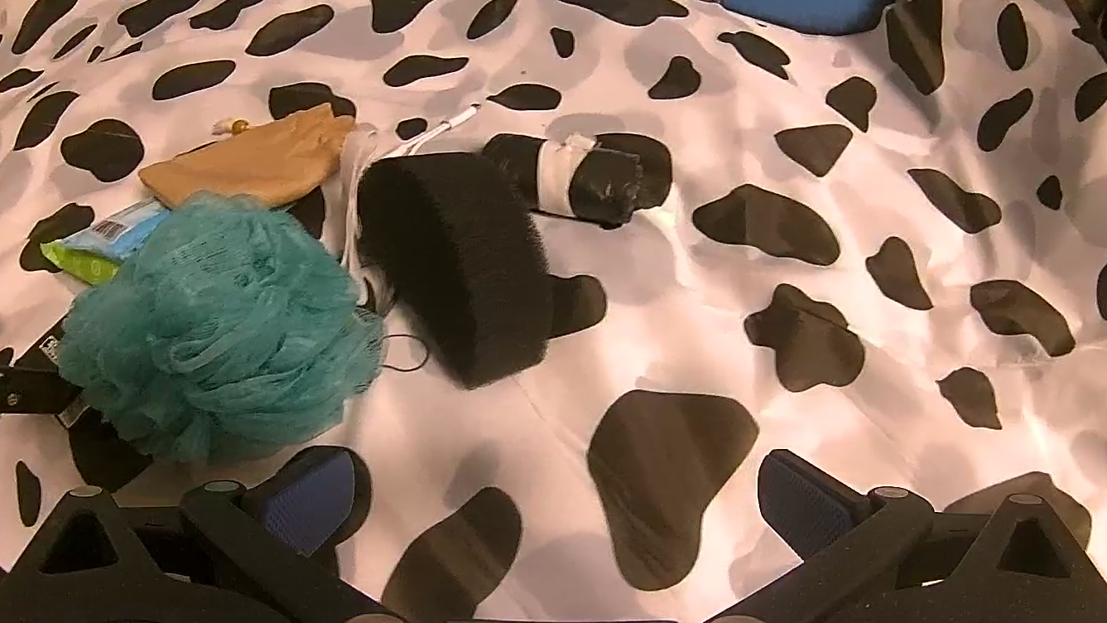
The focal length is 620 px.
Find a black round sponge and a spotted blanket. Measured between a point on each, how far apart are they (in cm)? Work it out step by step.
Black round sponge: at (459, 249), depth ≈ 23.9 cm
Spotted blanket: at (909, 257), depth ≈ 33.7 cm
Offset in the image plane ≈ 25.3 cm
Depth offset = 33.7 - 23.9 = 9.8 cm
Total distance = √(offset in the image plane² + depth offset²) = √(25.3² + 9.8²) = 27.1 cm
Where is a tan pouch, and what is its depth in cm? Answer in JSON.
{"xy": [275, 163], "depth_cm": 32.1}
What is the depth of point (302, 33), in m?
0.44
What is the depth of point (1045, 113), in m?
0.33
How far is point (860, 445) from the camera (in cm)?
25.8
